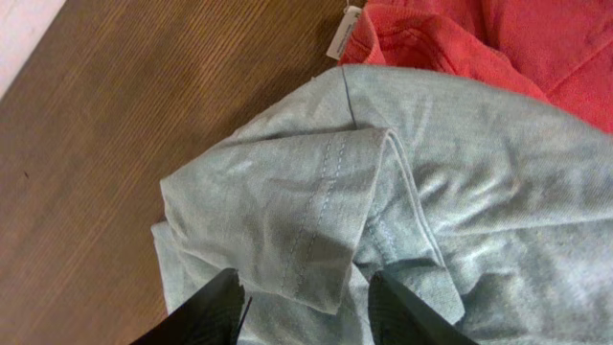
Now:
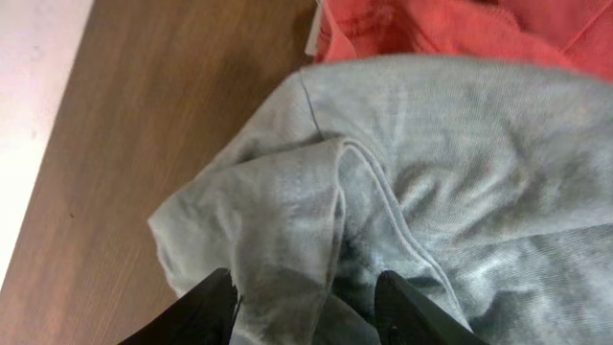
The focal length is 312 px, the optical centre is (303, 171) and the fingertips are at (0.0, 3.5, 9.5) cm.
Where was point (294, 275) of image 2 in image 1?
[329, 241]
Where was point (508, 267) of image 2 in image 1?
[494, 254]
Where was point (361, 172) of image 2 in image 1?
[391, 161]
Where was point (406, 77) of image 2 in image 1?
[434, 90]
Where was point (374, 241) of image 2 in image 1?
[392, 221]
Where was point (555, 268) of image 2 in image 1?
[531, 255]
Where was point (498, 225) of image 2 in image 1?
[494, 218]
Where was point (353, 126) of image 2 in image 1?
[385, 122]
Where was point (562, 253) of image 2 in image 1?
[538, 243]
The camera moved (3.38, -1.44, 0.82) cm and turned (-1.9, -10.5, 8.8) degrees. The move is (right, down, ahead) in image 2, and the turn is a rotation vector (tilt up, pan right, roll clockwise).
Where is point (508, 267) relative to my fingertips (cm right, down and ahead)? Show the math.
Same point in image 1: (494, 254)
Lens distortion: small
Corrected for the turn = (494, 254) rotated by (1.9, 10.5, -8.8) degrees = (594, 215)
Shift in x = 594 − 508 = 86 px
Pixels from centre = 594 − 303 = 291 px
Depth = (focal length × move right − pixels from centre × move ahead) ÷ shift = (312 × 3.38 − 291 × 0.82) ÷ 86 = (1054.56 − 238.62) ÷ 86 = 815.94 ÷ 86 = 9.5 cm
Right of the camera = (x − centre x) × depth ÷ focal length = (508 − 303) × 9.5 ÷ 312 = 6.2 cm
Down from the camera = (y − centre y) × depth ÷ focal length = (267 − 171) × 9.5 ÷ 312 = 2.9 cm
From the fingertips = (right, down, depth) − fingertips = (6.2, 2.9, 9.5) − (0.0, 3.5, 9.5) = (6.2, -0.6, 0.0) cm
Between the fingers? no
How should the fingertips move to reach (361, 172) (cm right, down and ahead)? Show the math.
Same point in image 1: (391, 161)
Lens distortion: small
Corrected for the turn = (391, 161) rotated by (1.9, 10.5, -8.8) degrees = (453, 131)
Shift in x = 453 − 361 = 92 px
Pixels from centre = 453 − 303 = 150 px
Depth = (focal length × move right − pixels from centre × move ahead) ÷ shift = (312 × 3.38 − 150 × 0.82) ÷ 92 = (1054.56 − 123) ÷ 92 = 931.56 ÷ 92 = 10.1 cm
Right of the camera = (x − centre x) × depth ÷ focal length = (361 − 303) × 10.1 ÷ 312 = 1.9 cm
Down from the camera = (y − centre y) × depth ÷ focal length = (172 − 171) × 10.1 ÷ 312 = 0.0 cm
From the fingertips = (right, down, depth) − fingertips = (1.9, 0.0, 10.1) − (0.0, 3.5, 9.5) = (1.9, -3.5, 0.6) cm
Between the fingers? no
